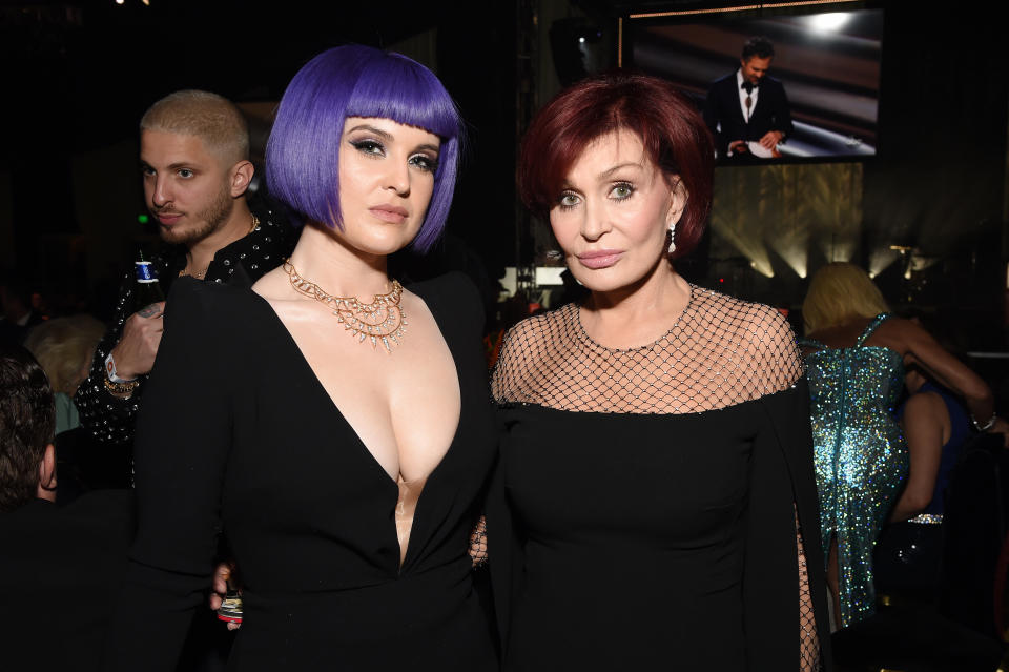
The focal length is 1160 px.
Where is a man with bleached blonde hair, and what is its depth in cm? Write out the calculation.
Pixel: (189, 238)
Endpoints: (107, 440), (230, 102)
Apparent size = √((230 - 107)² + (440 - 102)²) = 360 px
True size ≈ 61.2 cm
Depth = focal length × true size / apparent size = 1160 × 61.2 / 360 = 197.2 cm
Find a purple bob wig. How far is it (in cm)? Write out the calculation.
Pixel: (356, 98)
Endpoints: (266, 150), (453, 104)
Apparent size = √((453 - 266)² + (150 - 104)²) = 193 px
True size ≈ 24.8 cm
Depth = focal length × true size / apparent size = 1160 × 24.8 / 193 = 149.1 cm
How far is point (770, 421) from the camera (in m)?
1.663
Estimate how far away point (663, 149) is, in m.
1.698
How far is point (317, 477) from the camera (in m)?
1.434
